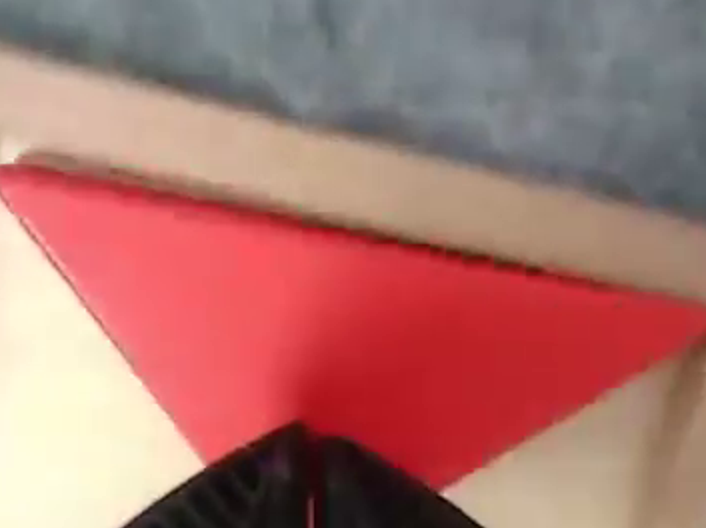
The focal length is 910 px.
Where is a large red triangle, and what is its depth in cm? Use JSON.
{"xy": [349, 319], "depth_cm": 11.3}
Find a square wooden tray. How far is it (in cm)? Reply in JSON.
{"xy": [329, 175], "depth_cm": 11.0}
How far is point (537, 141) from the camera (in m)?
0.116
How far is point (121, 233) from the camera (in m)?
0.111
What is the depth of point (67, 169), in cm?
11.5
